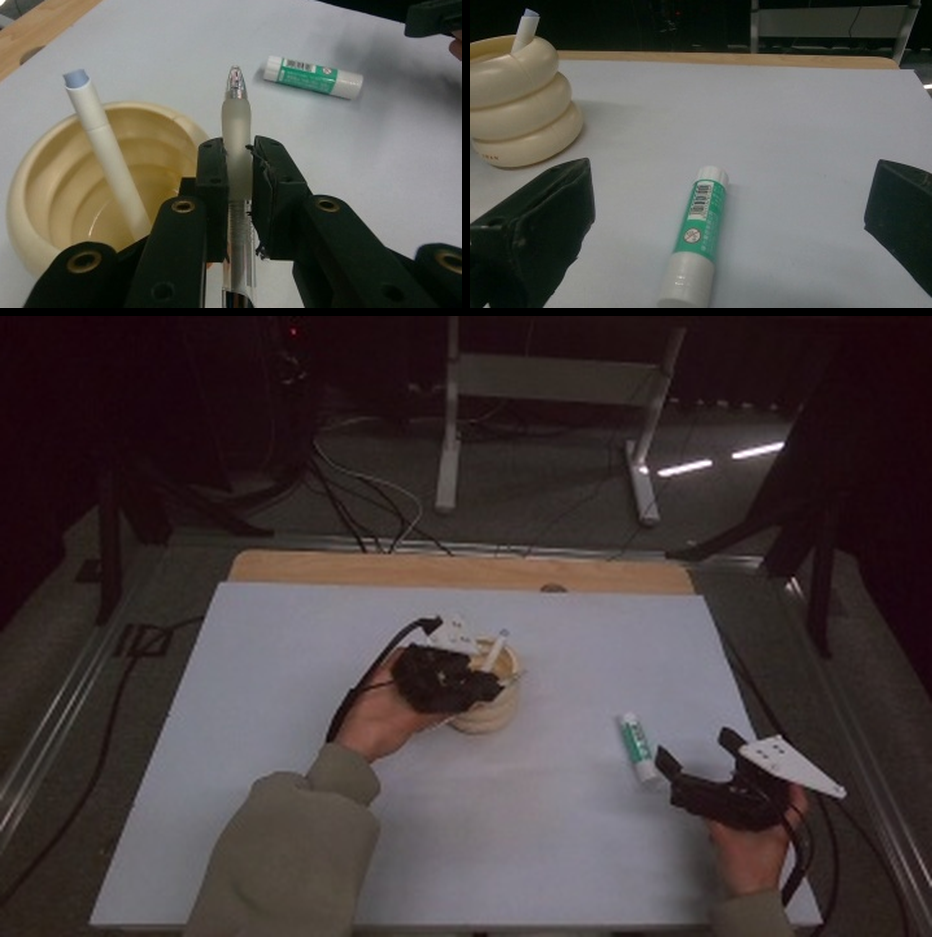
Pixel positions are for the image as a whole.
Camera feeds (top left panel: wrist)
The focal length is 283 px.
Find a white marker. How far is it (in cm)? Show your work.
Position in the image: (106, 157)
Endpoints: (98, 158), (120, 148)
Span in the image = √((120 − 98)² + (158 − 148)²) = 24 px
Actual span ≈ 1.2 cm
Depth = focal length × actual span ÷ span in the image = 283 × 1.2 ÷ 24 = 14.1 cm
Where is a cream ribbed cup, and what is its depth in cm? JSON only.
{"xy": [59, 185], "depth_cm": 15.9}
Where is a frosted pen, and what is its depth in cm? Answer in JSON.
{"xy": [236, 135], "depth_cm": 9.7}
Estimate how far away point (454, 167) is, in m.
0.257
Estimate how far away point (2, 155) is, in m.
0.243
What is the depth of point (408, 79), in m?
0.318
